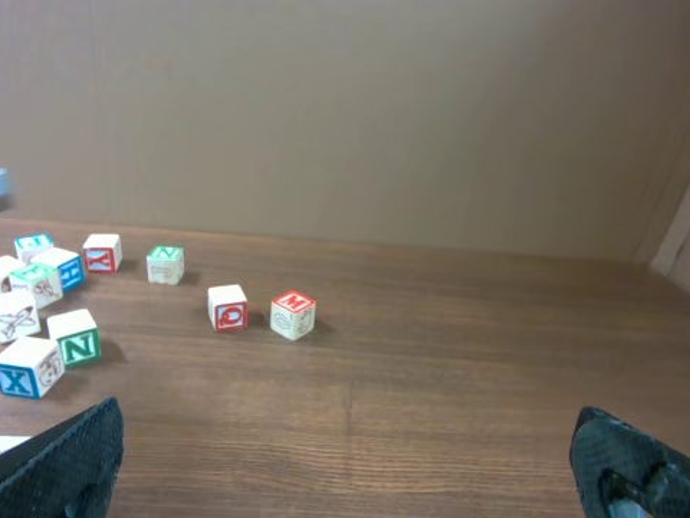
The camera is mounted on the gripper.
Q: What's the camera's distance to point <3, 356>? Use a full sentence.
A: In camera coordinates, point <3, 356> has a depth of 12.7 in.
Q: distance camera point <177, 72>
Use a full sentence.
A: In this image, the depth of point <177, 72> is roughly 21.0 in.
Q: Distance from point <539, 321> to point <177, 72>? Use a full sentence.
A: The actual distance between point <177, 72> and point <539, 321> is close to 19.5 in.
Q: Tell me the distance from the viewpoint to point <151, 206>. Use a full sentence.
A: Point <151, 206> is at a depth of 23.7 in.
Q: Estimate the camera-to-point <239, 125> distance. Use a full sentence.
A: Relative to the camera, point <239, 125> sits at a depth of 22.2 in.
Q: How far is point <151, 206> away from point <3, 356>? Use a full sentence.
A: Point <151, 206> and point <3, 356> sit about 12.2 in from each other.
